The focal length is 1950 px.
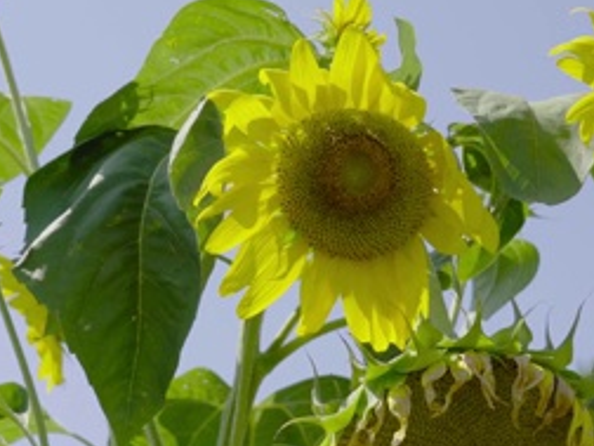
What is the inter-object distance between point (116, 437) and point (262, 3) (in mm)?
381

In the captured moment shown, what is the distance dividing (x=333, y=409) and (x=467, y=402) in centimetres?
16

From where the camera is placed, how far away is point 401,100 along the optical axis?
1394 mm

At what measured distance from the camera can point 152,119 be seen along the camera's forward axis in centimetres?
164

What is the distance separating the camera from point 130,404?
153cm

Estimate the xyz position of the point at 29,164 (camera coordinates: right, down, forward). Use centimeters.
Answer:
(-24, -5, 176)

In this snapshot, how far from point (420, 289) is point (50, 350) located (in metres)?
0.57

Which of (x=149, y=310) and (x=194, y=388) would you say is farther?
(x=194, y=388)

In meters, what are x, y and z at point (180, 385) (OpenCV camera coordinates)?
(-0.11, 0.16, 1.89)

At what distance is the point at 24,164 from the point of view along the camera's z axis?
1.79m

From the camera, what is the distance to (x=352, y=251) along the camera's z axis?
141 cm

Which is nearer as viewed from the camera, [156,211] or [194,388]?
[156,211]

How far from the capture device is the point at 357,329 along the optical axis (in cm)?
141

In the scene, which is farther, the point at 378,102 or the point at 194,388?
the point at 194,388

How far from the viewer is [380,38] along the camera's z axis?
1.63 m

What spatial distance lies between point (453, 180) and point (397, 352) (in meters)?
0.19

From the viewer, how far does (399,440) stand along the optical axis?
1320 millimetres

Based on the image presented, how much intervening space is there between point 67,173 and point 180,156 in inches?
7.2

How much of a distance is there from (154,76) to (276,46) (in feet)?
0.35

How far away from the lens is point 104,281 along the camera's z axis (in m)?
1.53

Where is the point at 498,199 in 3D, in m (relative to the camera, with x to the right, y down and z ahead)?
(0.16, -0.02, 1.51)
